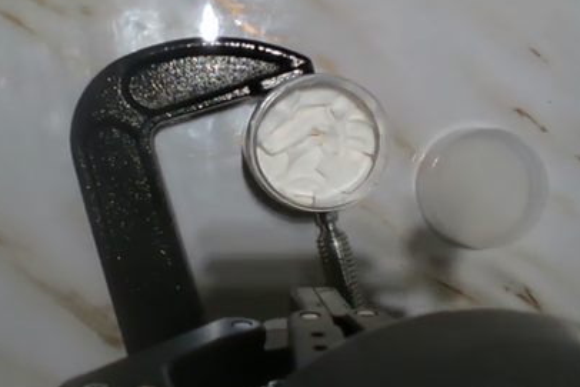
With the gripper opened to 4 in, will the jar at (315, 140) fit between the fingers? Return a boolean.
true
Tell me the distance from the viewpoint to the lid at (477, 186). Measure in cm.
around 36.2 cm
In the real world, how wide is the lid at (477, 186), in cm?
around 7.3 cm
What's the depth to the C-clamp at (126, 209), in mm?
around 353 mm
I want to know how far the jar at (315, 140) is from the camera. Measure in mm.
around 308 mm
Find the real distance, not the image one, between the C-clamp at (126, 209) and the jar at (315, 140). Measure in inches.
around 4.4 in
